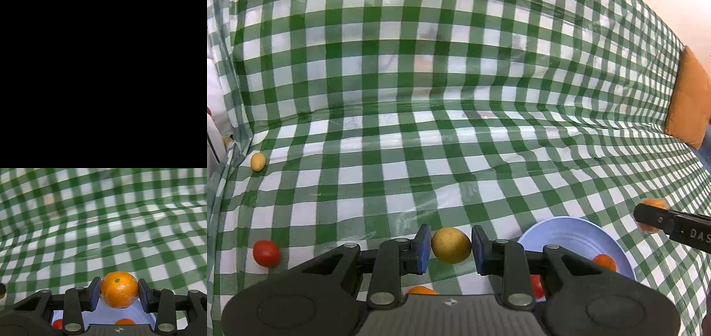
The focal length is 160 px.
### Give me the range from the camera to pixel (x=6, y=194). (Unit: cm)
~41.6 centimeters

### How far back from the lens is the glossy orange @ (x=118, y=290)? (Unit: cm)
~12.3 centimeters

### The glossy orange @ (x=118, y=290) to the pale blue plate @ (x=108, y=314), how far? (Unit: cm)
~14.4 centimeters

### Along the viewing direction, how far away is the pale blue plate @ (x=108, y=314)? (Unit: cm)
~24.7 centimeters

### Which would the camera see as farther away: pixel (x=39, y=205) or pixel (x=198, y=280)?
pixel (x=39, y=205)

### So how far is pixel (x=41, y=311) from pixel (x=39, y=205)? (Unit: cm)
~45.4 centimeters

